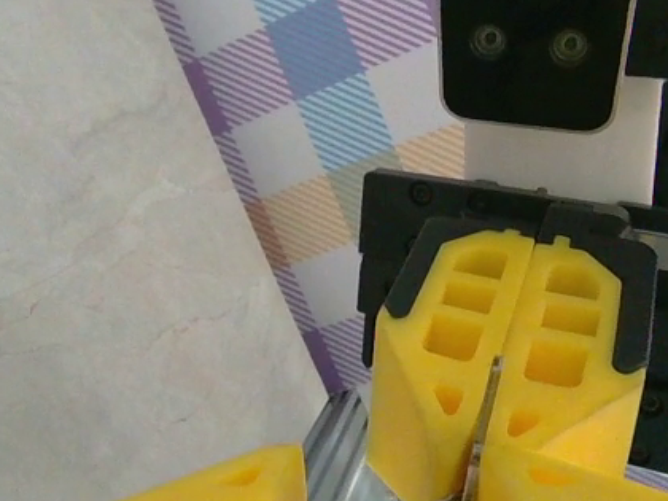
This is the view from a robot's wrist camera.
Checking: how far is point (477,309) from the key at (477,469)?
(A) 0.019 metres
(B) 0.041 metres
(B)

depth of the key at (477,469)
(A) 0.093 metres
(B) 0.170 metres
(A)

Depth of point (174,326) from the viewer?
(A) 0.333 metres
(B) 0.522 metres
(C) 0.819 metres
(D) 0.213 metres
(B)

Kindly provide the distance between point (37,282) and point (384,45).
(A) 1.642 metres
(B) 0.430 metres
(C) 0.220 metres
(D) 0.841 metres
(B)

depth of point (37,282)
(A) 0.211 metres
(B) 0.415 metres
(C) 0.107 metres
(B)

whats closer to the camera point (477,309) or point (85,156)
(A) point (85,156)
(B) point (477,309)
(B)

